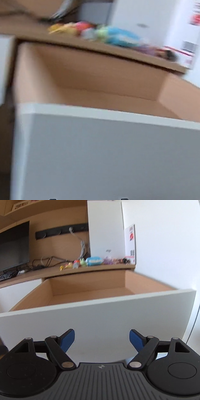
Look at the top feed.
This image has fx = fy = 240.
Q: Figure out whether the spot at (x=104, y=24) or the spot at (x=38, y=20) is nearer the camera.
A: The spot at (x=104, y=24), it seems.
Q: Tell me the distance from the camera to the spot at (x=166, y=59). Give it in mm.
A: Maybe 671 mm.
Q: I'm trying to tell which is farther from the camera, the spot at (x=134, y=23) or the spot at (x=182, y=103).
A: The spot at (x=134, y=23) is further.
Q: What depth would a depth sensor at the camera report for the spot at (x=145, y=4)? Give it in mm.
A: Roughly 676 mm.
